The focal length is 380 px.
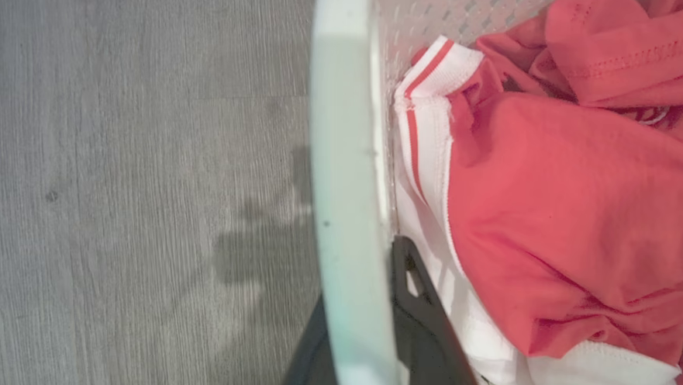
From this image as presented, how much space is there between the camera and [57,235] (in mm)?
369

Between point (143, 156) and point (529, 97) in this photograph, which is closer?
point (529, 97)

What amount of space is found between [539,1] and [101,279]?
0.401m

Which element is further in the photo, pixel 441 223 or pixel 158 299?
pixel 158 299

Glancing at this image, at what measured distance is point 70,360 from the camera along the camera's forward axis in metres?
0.368

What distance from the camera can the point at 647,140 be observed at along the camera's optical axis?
138 millimetres

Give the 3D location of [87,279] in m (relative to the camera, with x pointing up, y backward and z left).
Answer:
(-0.079, -0.368, 0.227)

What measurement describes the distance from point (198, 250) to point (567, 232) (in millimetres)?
313

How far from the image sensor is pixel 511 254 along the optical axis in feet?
0.499

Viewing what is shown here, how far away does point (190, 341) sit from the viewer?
365mm

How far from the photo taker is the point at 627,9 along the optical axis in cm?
14.3

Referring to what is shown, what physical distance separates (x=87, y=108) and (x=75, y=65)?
0.040m

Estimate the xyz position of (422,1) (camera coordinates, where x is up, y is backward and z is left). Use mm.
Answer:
(71, -140, -30)

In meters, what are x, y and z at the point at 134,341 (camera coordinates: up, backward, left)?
(-0.136, -0.366, 0.187)

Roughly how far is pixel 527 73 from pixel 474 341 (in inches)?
4.90

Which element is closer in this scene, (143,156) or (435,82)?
(435,82)

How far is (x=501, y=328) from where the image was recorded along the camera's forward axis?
0.511 feet

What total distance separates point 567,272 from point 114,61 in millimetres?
402

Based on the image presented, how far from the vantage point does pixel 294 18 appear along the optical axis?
1.216 ft

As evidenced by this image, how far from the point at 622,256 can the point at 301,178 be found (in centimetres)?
27.2

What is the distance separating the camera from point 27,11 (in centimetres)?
37.4
